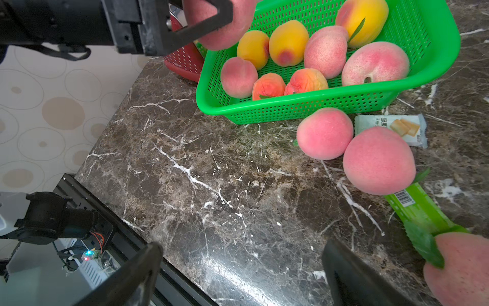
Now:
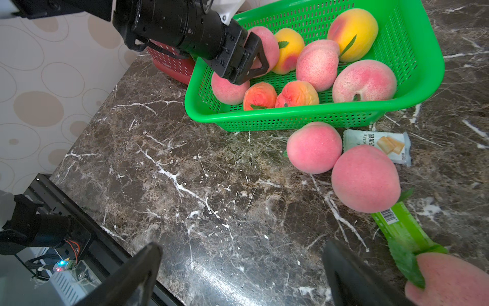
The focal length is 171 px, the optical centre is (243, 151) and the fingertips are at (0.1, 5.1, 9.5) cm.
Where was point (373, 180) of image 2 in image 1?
[386, 160]
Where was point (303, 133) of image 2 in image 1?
[312, 119]
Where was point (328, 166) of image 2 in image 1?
[339, 151]
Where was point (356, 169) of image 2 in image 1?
[368, 150]
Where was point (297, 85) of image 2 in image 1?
[305, 72]
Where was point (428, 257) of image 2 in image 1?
[447, 236]
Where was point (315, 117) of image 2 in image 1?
[324, 103]
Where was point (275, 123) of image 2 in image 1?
[284, 112]
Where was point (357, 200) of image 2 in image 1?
[370, 181]
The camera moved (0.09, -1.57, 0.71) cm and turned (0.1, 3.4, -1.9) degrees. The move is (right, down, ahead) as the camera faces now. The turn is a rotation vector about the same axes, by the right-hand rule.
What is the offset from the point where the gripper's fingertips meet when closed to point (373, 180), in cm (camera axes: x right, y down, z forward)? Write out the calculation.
Same point in image 1: (386, 160)
Lens distortion: small, but non-square pixels can throw off triangulation
Estimated depth ≈ 19.8 cm
Right of the camera ≈ 15.0 cm
Down from the camera ≈ 3.1 cm
From the fingertips = (right, down, depth) - fingertips = (15.0, 3.1, 19.8) - (0.1, 5.1, 9.5) = (14.9, -2.0, 10.3) cm
Between the fingers? no
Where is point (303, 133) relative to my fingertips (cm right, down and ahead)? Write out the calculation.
Same point in image 1: (312, 119)
Lens distortion: small, but non-square pixels can throw off triangulation
Estimated depth ≈ 24.7 cm
Right of the camera ≈ 8.6 cm
Down from the camera ≈ -2.4 cm
From the fingertips = (right, down, depth) - fingertips = (8.6, -2.4, 24.7) - (0.1, 5.1, 9.5) = (8.5, -7.5, 15.2) cm
Between the fingers? no
